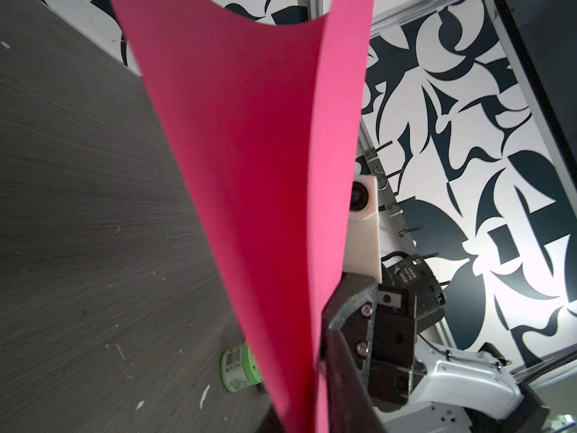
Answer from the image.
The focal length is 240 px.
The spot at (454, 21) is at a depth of 66.8 centimetres.
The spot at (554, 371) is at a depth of 58.0 centimetres.
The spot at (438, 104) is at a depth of 66.7 centimetres.
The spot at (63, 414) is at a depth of 22.3 centimetres.
